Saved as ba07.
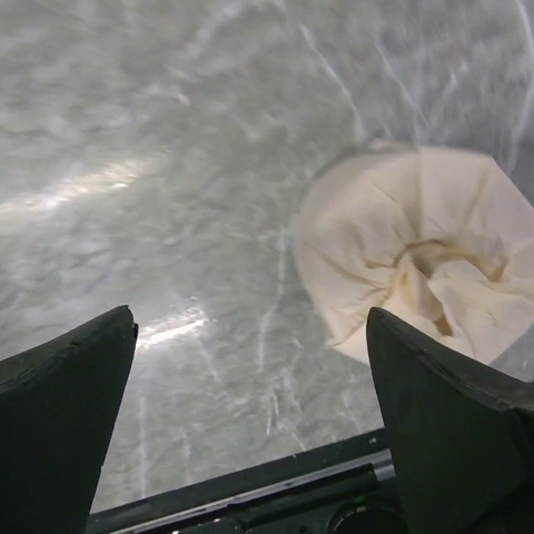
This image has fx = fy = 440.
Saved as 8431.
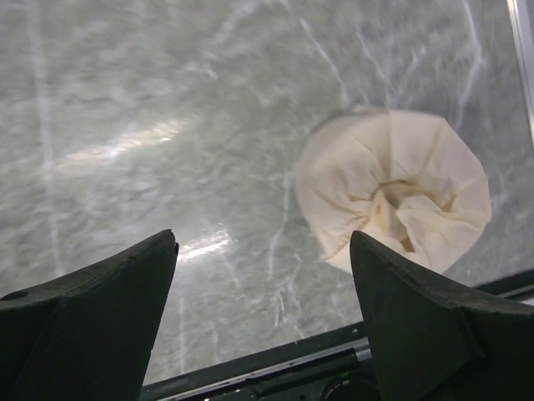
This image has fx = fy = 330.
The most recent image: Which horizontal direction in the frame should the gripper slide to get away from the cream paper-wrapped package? Left
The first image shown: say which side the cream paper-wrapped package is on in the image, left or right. Right
